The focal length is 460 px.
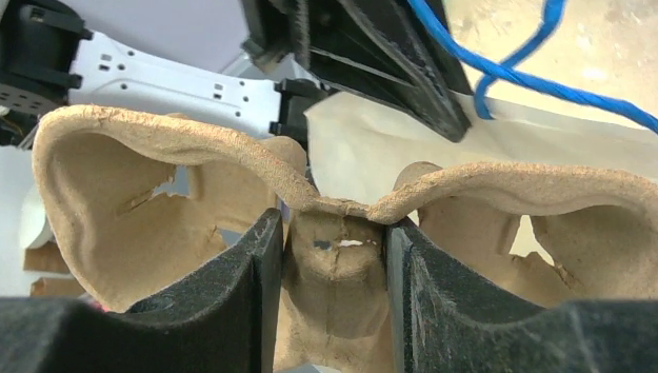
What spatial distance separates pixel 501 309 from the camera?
0.070 meters

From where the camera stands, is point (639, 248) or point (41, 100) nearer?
point (639, 248)

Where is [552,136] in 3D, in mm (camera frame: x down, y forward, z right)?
(-21, 185, 92)

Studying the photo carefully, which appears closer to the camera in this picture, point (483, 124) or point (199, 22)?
point (483, 124)

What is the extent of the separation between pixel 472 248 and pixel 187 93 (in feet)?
1.181

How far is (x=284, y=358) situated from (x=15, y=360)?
0.130 m

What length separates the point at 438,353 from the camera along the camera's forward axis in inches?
2.57

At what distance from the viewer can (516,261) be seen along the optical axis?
0.176 metres

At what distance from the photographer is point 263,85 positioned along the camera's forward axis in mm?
486

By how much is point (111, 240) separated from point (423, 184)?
0.122 m

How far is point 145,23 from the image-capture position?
2.337 feet

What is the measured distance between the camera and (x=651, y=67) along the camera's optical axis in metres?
0.413

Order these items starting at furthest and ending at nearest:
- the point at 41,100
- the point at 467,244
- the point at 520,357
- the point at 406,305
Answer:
the point at 41,100 → the point at 467,244 → the point at 406,305 → the point at 520,357

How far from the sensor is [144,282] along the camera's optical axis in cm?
18.5

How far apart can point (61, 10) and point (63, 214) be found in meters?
0.332

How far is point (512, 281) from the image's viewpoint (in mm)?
177

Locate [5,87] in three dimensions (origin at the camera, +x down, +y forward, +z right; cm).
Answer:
(-8.1, 37.4, -26.4)
